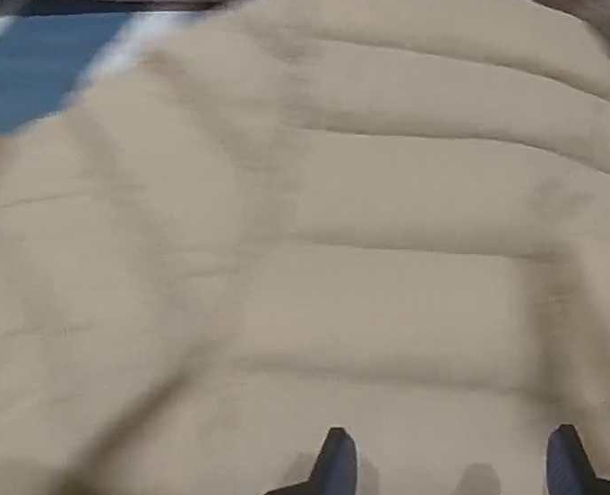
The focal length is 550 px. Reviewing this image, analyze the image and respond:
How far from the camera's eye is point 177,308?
0.536ft

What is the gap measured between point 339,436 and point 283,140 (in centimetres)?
11.4

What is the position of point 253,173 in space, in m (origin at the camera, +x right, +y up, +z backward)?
(-0.018, 0.025, -0.190)

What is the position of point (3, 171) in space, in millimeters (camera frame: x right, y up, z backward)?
(-125, 33, -199)

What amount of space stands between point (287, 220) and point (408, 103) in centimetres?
6.4

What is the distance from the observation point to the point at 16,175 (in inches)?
7.68

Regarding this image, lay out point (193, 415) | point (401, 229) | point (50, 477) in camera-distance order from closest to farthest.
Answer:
point (50, 477) < point (193, 415) < point (401, 229)

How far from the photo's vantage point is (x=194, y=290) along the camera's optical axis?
6.59 inches

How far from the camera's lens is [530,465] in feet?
0.45

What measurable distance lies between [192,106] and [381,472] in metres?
0.14

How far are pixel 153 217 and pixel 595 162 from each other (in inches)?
6.40

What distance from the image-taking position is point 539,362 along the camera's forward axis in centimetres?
15.3

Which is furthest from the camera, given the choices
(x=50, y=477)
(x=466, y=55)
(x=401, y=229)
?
(x=466, y=55)

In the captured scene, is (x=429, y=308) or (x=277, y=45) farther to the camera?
(x=277, y=45)

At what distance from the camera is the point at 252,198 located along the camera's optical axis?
0.606 ft

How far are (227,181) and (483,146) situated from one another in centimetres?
9.0

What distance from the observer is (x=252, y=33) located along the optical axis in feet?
0.71

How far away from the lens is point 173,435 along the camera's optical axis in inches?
5.70

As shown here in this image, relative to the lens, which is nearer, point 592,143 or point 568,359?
point 568,359

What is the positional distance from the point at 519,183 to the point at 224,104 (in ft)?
0.37

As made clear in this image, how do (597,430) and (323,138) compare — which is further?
(323,138)

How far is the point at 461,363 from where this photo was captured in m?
0.15

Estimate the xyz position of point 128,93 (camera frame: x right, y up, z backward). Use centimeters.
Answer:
(-7.4, 6.2, -21.0)
